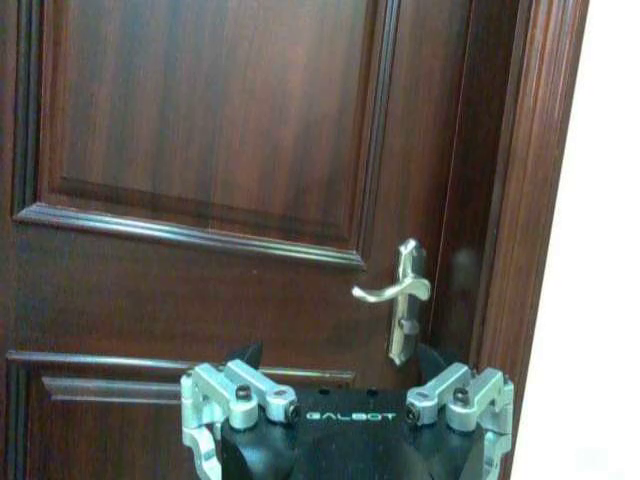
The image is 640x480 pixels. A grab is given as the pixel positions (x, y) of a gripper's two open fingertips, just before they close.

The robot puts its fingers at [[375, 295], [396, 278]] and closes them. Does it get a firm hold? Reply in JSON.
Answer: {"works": false, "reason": "too_narrow"}

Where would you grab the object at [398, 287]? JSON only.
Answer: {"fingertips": [[385, 303], [386, 270]]}

